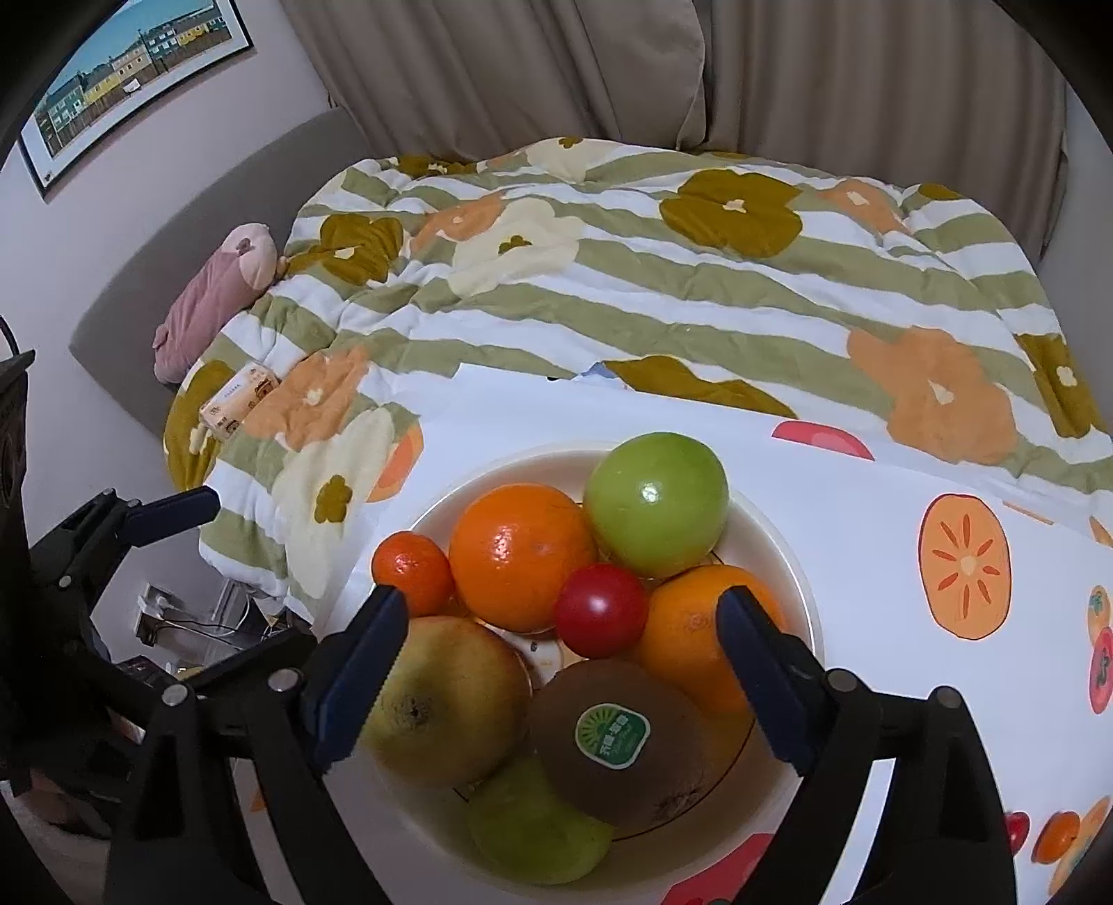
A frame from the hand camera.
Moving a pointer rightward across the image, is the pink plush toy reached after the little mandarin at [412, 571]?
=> No.
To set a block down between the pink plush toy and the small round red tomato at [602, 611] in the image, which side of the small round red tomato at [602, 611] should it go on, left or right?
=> Left.
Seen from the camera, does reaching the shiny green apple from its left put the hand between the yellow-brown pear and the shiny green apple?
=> Yes.
